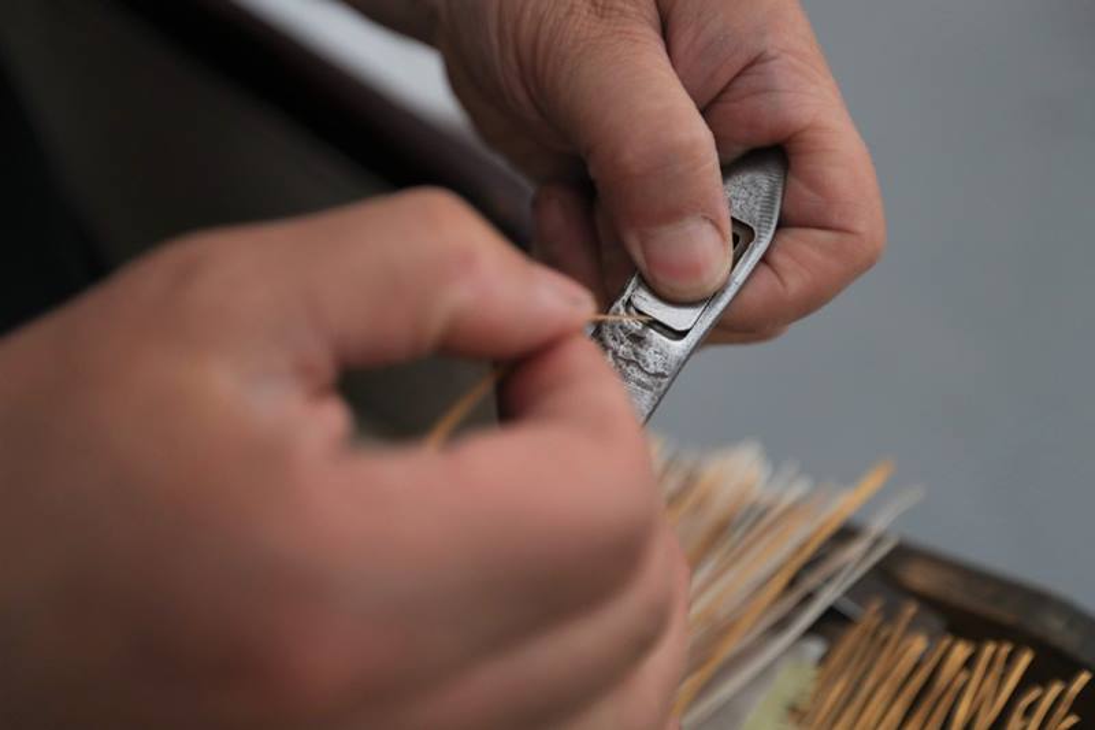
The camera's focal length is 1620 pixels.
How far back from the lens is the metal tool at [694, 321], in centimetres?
Somewhere near 37.1 centimetres.
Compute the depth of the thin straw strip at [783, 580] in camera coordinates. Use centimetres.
Close to 39.5 centimetres.
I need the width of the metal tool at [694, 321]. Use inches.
0.8 inches or so.
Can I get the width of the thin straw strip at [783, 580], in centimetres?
About 0.3 centimetres.
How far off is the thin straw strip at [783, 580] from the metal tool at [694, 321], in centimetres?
That's roughly 7.1 centimetres.
